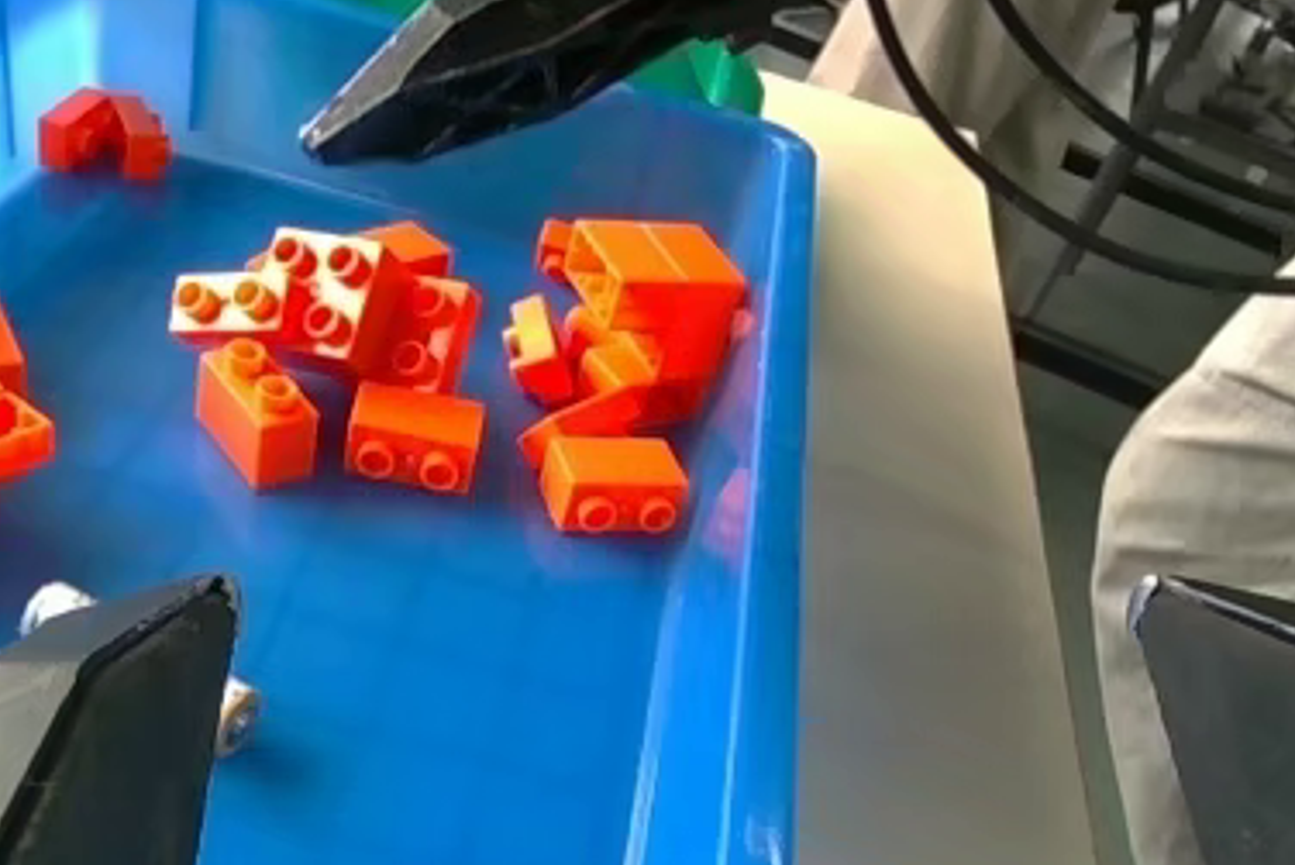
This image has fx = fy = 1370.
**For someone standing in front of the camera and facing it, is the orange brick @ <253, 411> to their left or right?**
Right.

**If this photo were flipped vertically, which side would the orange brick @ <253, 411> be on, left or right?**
Left.

